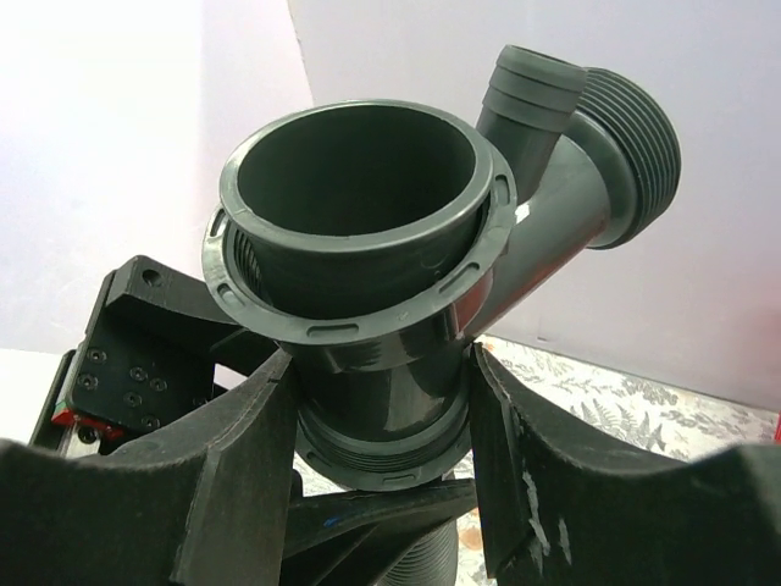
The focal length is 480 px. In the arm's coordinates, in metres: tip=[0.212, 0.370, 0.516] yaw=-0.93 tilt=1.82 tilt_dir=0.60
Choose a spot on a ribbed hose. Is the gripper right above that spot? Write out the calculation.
Ribbed hose: at (430, 564)
Where the gripper would land: (430, 529)
Error right in the image: about -0.002 m
Error up in the image: about -0.008 m
Image right, in the arm's axes = (cos(yaw), sin(yaw)) = (cos(-0.93), sin(-0.93)) = (0.598, -0.802)
Image up, in the arm's axes = (-sin(yaw), cos(yaw)) = (0.802, 0.598)
Move = error right * image right + error up * image up = -0.002 * (0.598, -0.802) + (-0.008) * (0.802, 0.598) = (-0.008, -0.003) m
New position = tip + move = (0.212, 0.370) + (-0.008, -0.003) = (0.204, 0.367) m
Distance to move = sqrt((-0.008)^2 + (-0.003)^2) = 0.009 m
Lined up (within 0.02 m)? 0.009 < 0.02, so yes
